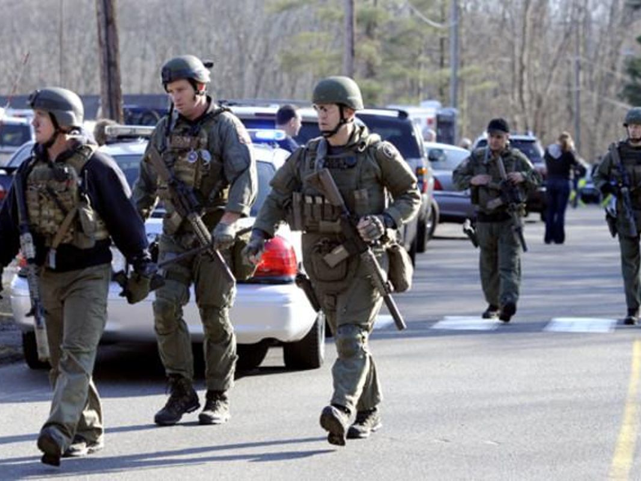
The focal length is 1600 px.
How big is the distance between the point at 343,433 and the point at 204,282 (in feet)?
4.31

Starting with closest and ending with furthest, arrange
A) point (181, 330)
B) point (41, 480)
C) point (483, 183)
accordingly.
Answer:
point (41, 480) < point (181, 330) < point (483, 183)

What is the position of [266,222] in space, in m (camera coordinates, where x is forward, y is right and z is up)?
(8.52, -0.29, 0.10)

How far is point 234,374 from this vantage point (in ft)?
34.8

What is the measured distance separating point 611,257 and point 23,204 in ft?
52.2

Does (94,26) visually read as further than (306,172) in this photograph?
Yes

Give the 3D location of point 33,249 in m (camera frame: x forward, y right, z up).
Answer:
(7.69, -1.38, -0.04)

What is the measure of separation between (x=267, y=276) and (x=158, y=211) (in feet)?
3.00

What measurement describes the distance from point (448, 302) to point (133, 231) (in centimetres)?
851

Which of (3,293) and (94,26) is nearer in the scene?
(3,293)

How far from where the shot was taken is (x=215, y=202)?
348 inches

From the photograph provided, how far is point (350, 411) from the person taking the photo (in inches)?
318

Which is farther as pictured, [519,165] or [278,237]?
[519,165]

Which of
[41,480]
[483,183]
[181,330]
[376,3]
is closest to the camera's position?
[41,480]

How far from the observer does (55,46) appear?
71998mm

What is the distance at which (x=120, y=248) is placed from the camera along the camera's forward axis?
25.7ft

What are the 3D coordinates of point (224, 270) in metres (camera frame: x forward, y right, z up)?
(8.70, -0.52, -0.16)

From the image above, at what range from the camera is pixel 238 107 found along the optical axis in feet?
55.8

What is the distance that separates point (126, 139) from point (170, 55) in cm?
6246

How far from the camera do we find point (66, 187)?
7688 mm

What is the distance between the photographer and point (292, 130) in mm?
14245

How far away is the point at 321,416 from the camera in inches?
313

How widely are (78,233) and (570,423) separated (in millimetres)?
3018
